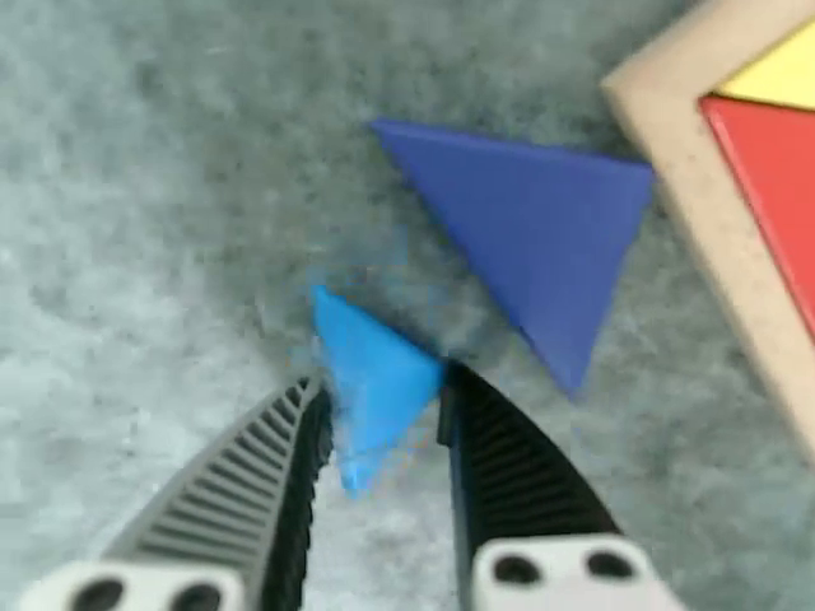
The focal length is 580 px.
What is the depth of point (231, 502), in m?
0.087
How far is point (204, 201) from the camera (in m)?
0.104
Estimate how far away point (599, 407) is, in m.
0.125
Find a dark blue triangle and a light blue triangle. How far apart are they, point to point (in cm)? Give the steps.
Dark blue triangle: at (535, 234), depth ≈ 10.1 cm
Light blue triangle: at (371, 374), depth ≈ 11.3 cm
Gap across the image ≈ 3.9 cm
Depth gap = 11.3 − 10.1 = 1.2 cm
Distance = √(gap across the image² + depth gap²) = √(3.9² + 1.2²) = 4.1 cm
